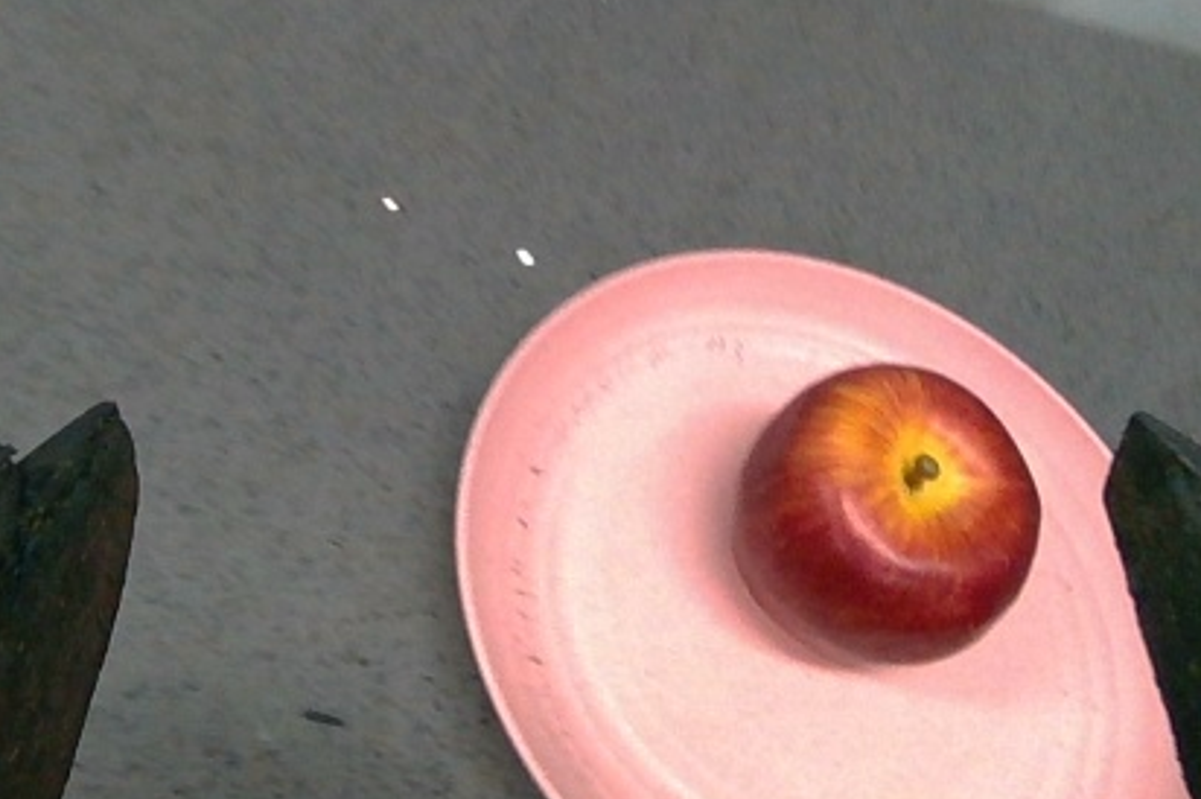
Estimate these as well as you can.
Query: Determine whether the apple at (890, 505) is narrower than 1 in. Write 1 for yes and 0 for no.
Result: 0
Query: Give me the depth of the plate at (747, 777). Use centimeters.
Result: 31.3 cm
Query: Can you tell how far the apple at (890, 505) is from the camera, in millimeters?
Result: 297 mm
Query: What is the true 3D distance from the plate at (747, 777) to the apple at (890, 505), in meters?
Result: 0.085 m
